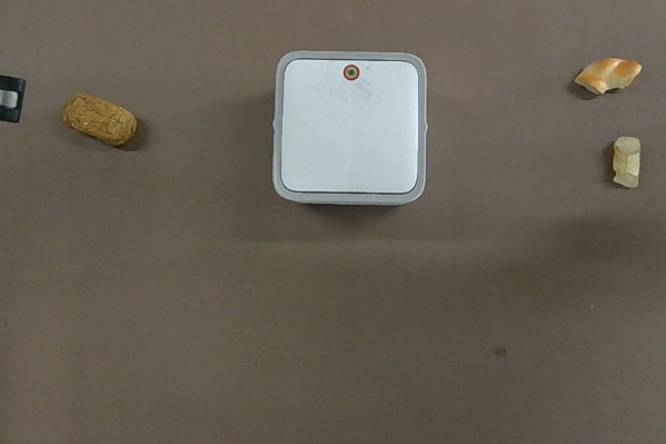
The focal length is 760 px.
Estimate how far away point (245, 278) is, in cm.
85.9
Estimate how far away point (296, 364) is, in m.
0.849
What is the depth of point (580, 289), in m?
0.858
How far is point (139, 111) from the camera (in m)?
0.878
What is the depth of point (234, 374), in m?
0.848
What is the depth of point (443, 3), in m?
0.900
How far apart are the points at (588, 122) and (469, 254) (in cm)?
20.7
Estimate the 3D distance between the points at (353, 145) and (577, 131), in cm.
29.1
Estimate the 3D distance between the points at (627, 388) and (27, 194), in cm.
70.5
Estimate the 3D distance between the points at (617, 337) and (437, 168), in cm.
27.5
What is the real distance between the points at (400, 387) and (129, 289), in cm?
32.2
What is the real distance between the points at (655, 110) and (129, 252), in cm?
62.5
